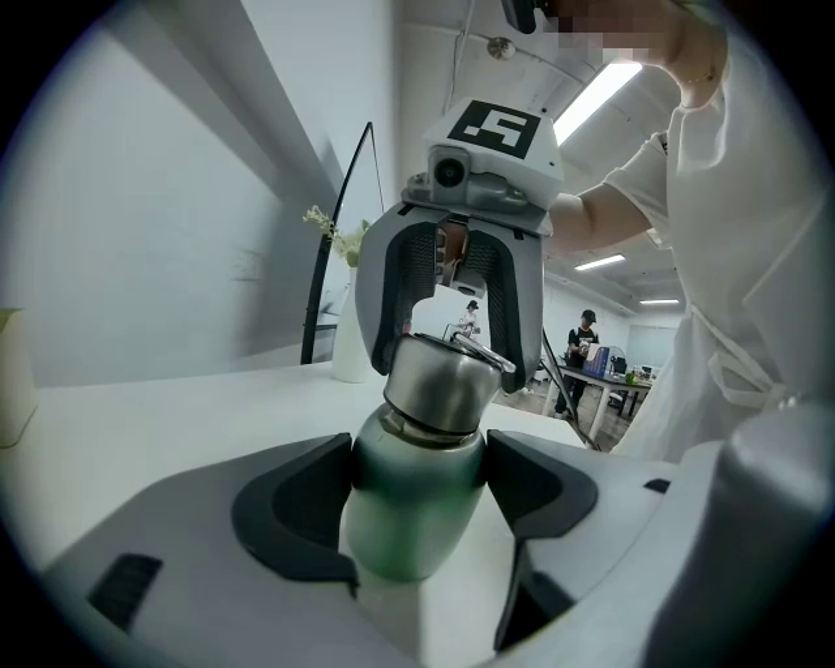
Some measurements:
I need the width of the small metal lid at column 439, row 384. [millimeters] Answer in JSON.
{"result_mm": 42}
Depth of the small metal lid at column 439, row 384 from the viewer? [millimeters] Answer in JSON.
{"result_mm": 69}
